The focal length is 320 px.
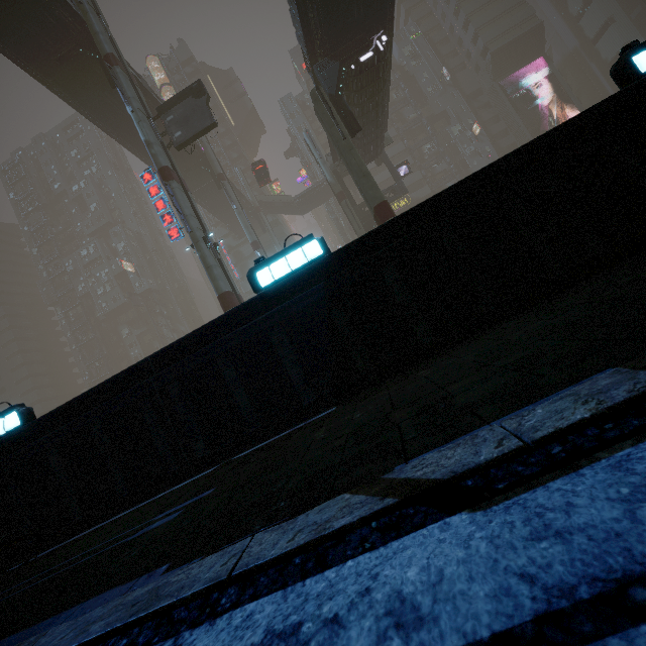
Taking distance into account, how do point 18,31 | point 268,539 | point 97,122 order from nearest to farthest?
1. point 268,539
2. point 18,31
3. point 97,122

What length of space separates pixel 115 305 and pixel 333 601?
251 ft

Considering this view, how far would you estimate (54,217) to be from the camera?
71.9m

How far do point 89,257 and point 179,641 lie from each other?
8209 cm

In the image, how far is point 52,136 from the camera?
73.0 metres

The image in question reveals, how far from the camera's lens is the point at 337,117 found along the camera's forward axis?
61.0 ft

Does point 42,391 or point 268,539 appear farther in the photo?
point 42,391

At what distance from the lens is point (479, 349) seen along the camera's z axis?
3291 millimetres

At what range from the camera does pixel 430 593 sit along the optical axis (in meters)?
0.76

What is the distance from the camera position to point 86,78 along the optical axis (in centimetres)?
2547

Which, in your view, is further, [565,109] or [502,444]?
[565,109]

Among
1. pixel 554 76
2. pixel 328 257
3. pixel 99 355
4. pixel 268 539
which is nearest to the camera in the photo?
pixel 268 539

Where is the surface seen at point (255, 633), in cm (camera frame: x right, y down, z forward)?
(-19, 89, 93)

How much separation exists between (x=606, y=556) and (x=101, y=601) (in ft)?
7.81

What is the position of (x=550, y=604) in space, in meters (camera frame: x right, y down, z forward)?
(0.43, 0.53, 0.60)

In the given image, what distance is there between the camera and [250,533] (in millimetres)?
1652

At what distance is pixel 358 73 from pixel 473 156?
4568cm

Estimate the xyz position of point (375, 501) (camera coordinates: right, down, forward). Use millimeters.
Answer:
(208, 701, 1271)

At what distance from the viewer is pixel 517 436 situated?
1241 mm

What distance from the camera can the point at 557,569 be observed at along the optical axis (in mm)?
661

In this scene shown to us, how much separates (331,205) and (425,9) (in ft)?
131

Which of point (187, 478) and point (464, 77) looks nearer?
point (187, 478)

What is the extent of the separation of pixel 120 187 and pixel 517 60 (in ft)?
261
